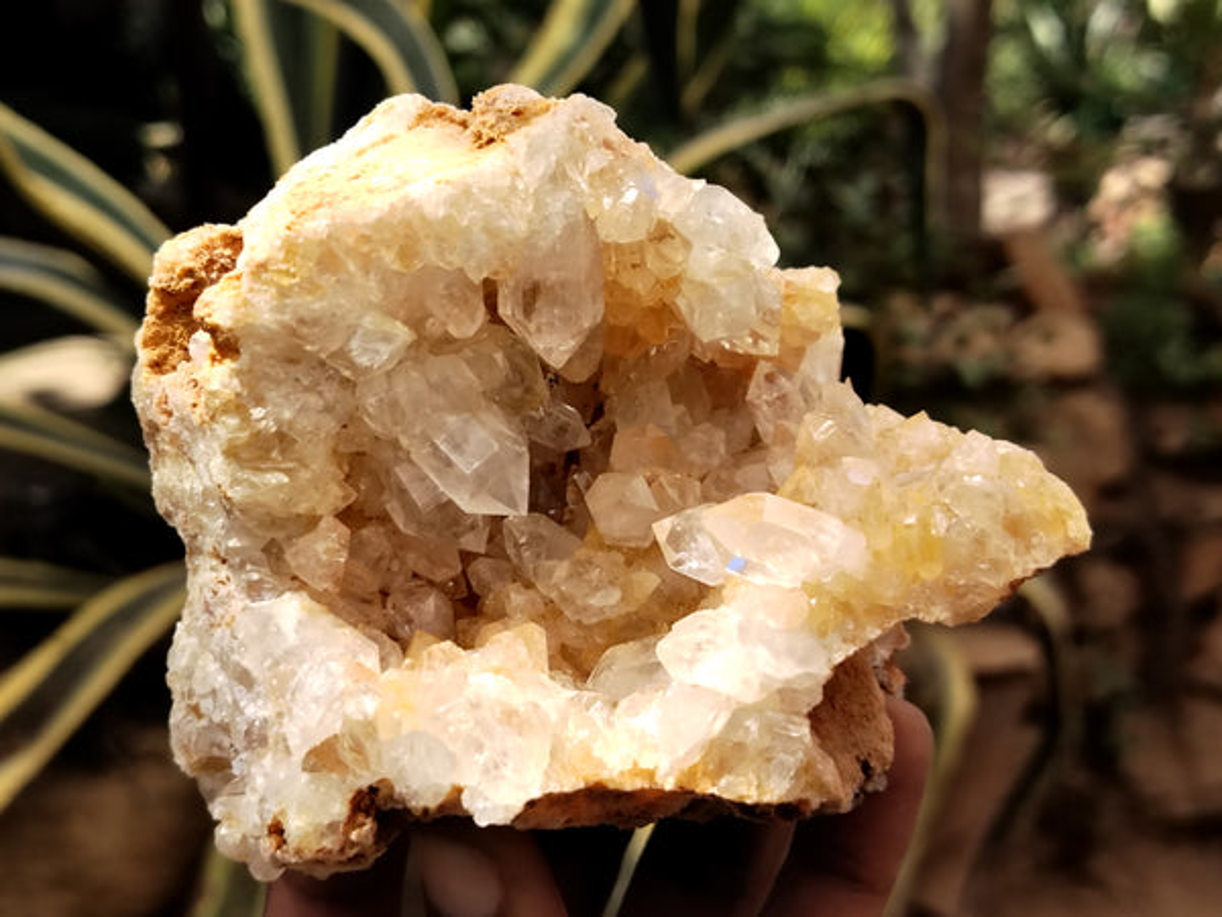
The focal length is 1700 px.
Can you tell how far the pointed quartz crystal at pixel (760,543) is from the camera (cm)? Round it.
It's 21 centimeters away.
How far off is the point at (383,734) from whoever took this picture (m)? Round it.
0.21 meters.
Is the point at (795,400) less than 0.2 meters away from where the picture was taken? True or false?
False
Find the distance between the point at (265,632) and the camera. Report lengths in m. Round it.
Roughly 0.22 meters.
